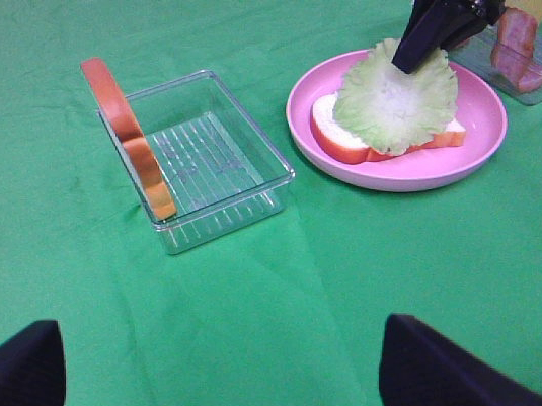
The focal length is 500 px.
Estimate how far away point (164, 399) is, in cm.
36.3
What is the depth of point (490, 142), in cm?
47.6
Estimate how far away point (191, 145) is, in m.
0.54
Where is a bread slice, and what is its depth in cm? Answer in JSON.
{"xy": [340, 144], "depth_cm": 48.7}
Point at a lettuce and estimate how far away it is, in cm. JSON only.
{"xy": [392, 108], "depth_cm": 47.5}
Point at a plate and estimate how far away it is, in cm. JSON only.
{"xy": [427, 169], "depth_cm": 48.5}
